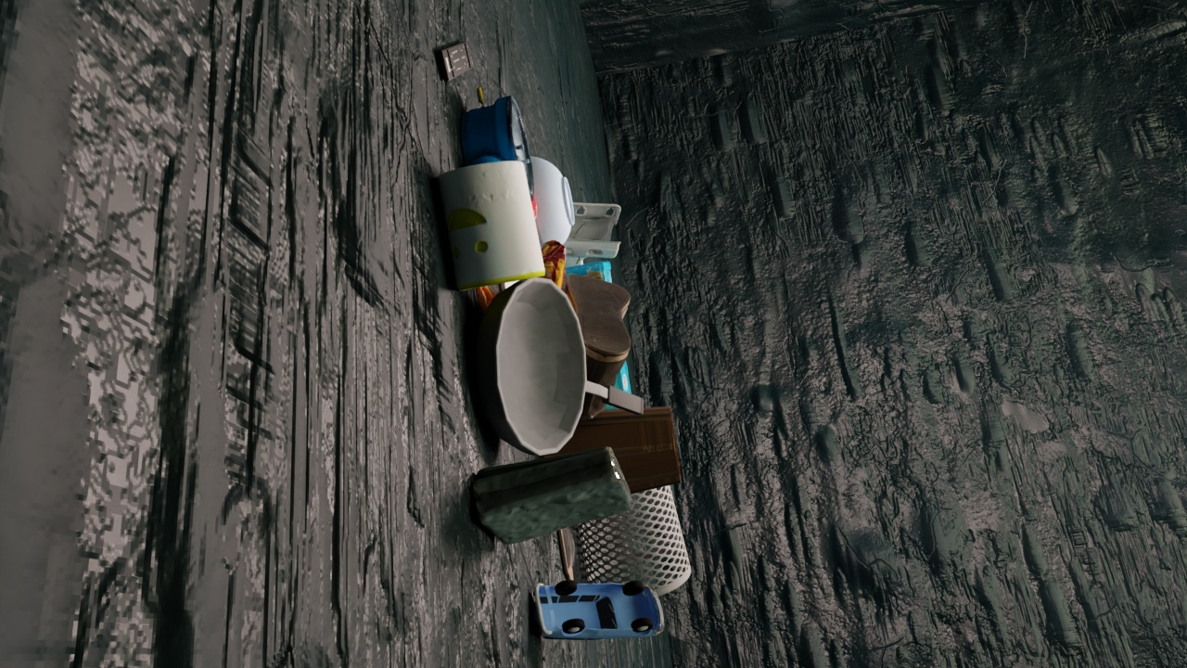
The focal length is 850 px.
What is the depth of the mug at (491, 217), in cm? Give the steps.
Edge pixels: (480, 163), (501, 283)
Physical size parallel to the image plane ≈ 11.2 cm
Apparent size = √((501 − 480)² + (283 − 163)²) = 122 px
Depth = focal length × physical size ÷ apparent size = 850 × 11.2 ÷ 122 = 78.0 cm
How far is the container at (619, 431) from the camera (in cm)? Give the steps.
Edge pixels: (558, 453), (679, 453)
Physical size parallel to the image plane ≈ 15.9 cm
Apparent size = 679 − 558 = 121 px
Depth = focal length × physical size ÷ apparent size = 850 × 15.9 ÷ 121 = 111.7 cm
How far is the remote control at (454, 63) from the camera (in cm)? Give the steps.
Edge pixels: (450, 44), (459, 76)
Physical size parallel to the image plane ≈ 3.5 cm
Apparent size = √((459 − 450)² + (76 − 44)²) = 33 px
Depth = focal length × physical size ÷ apparent size = 850 × 3.5 ÷ 33 = 90.2 cm
